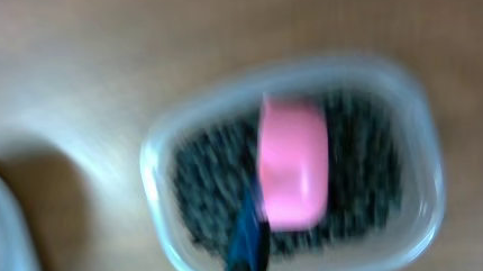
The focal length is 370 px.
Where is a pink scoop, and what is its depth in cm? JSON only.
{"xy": [293, 160], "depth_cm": 19.0}
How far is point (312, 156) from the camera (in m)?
0.191
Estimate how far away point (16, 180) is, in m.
0.358
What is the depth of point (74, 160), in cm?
33.3
